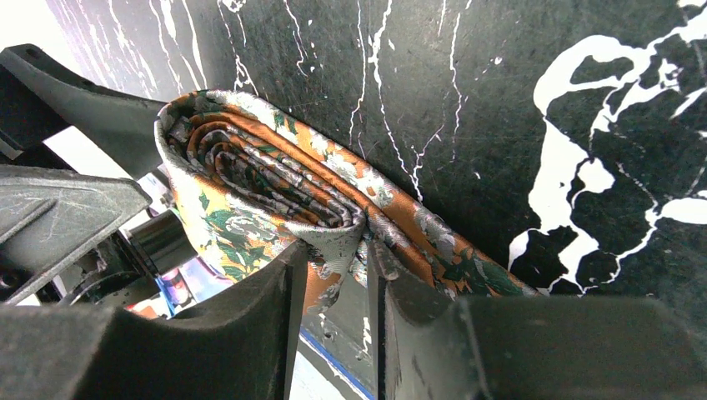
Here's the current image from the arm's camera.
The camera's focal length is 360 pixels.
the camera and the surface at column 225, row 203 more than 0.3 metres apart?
Nope.
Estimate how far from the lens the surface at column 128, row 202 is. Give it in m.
0.150 metres.
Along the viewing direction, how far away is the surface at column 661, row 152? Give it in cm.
7.3 centimetres.
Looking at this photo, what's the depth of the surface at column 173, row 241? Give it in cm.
37.8 centimetres.
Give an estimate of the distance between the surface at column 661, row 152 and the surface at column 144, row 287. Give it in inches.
15.8 inches.
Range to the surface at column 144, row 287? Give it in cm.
35.5 centimetres.
